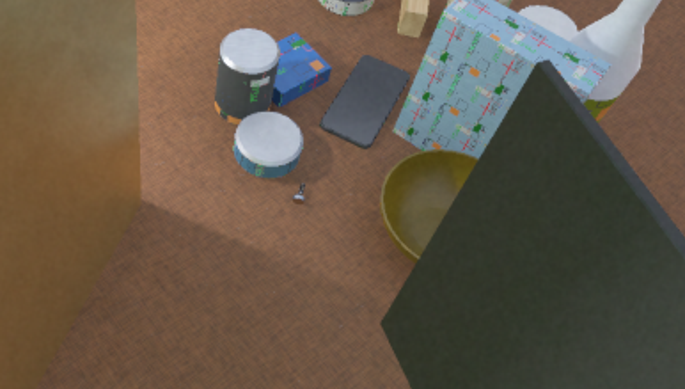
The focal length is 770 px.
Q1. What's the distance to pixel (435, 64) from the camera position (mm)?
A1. Maybe 923 mm.

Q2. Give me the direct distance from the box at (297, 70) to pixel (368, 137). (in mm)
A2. approx 130 mm

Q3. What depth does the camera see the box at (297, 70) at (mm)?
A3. Maybe 1031 mm.

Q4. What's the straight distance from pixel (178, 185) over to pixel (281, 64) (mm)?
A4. That's roughly 225 mm.

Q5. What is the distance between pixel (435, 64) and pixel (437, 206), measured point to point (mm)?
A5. ~177 mm

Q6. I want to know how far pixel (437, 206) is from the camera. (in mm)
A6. 987 mm or so.

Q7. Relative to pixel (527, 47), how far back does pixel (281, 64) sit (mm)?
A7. 174 mm.

